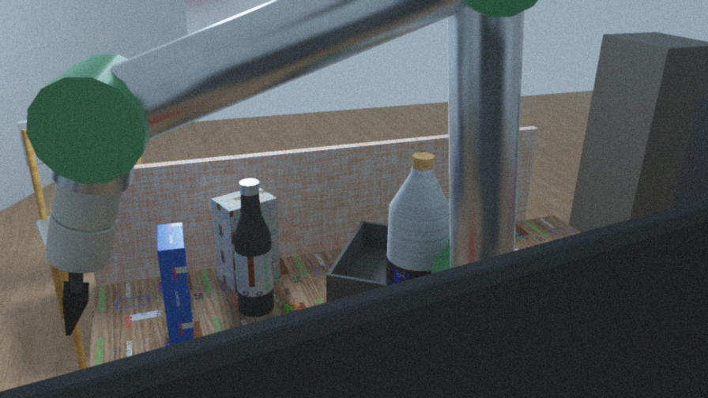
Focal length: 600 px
What's the distance between the bottle located at (x=253, y=254) and the spot at (x=218, y=212)?
13 cm

I'd like to know the distance between the spot at (x=194, y=63) and the box located at (x=175, y=282).
42 cm

In terms of depth, which comes first from the camera: the bottle located at (x=253, y=254) or the spot at (x=62, y=144)?
the spot at (x=62, y=144)

is the spot at (x=442, y=331) further away than 10 cm from cam
yes

Is the spot at (x=194, y=63) nearer to the camera than the spot at (x=182, y=316), or the other way round?
the spot at (x=194, y=63)

How far does the spot at (x=62, y=144) sit from the spot at (x=657, y=229)?
49 cm

which is deeper the box located at (x=175, y=282) or the spot at (x=183, y=59)
the box located at (x=175, y=282)

